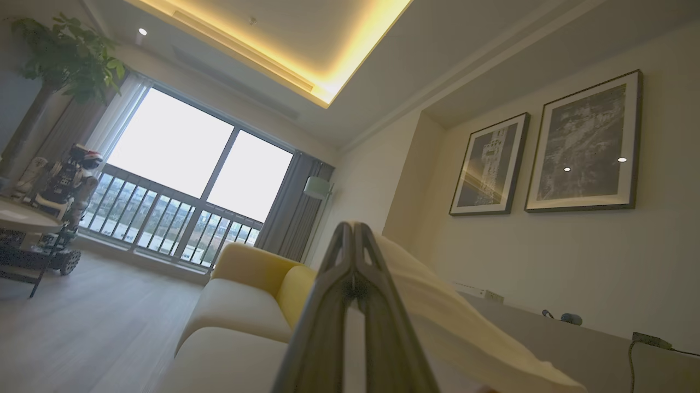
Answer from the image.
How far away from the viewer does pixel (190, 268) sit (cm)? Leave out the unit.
323
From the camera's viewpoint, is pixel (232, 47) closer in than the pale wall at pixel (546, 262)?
No
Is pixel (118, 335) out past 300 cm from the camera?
No
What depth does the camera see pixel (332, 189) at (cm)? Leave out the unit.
352
